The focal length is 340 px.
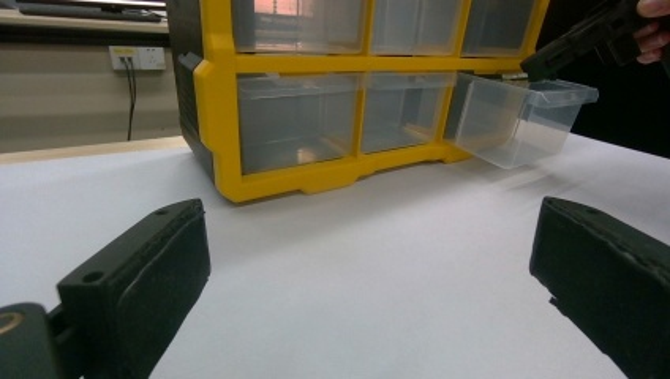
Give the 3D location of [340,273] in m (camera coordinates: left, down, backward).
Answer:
(-0.003, 0.055, -0.224)

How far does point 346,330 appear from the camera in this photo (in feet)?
0.601

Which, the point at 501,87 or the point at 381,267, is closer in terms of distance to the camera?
the point at 381,267

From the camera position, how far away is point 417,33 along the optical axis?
324mm

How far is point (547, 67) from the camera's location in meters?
0.336

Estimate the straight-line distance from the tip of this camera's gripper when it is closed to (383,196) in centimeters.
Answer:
21.4

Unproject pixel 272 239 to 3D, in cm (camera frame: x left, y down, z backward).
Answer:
(4.6, 3.6, -25.1)

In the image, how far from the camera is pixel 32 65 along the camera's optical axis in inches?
33.38

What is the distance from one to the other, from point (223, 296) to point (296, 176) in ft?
0.420

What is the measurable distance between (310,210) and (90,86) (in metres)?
0.953

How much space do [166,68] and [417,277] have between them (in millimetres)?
1036

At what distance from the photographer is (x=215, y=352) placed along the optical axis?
16.5 cm

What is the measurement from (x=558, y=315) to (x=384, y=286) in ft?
0.344

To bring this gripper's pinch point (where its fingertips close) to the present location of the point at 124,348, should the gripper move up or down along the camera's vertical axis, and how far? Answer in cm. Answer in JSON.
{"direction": "down", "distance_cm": 2.0}

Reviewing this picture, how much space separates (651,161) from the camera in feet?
1.569

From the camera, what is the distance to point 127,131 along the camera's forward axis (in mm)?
1019

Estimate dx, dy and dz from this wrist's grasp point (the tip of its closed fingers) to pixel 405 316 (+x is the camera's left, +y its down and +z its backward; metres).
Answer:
(-0.030, 0.065, -0.082)

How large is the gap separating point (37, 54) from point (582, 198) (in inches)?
45.77

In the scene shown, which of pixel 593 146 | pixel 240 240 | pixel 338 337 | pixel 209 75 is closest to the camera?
pixel 338 337

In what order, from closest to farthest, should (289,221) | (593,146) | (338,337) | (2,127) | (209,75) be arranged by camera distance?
(338,337)
(209,75)
(289,221)
(593,146)
(2,127)

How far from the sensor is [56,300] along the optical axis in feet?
0.607

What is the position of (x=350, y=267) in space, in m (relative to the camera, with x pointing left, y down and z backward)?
(-0.010, 0.052, -0.230)

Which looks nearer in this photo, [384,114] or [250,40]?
[250,40]

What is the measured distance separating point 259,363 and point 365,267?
0.094 meters

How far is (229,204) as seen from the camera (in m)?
0.289

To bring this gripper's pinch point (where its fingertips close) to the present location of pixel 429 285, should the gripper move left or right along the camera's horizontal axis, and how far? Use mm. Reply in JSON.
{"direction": "right", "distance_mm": 51}

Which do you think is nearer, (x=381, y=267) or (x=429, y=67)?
(x=381, y=267)
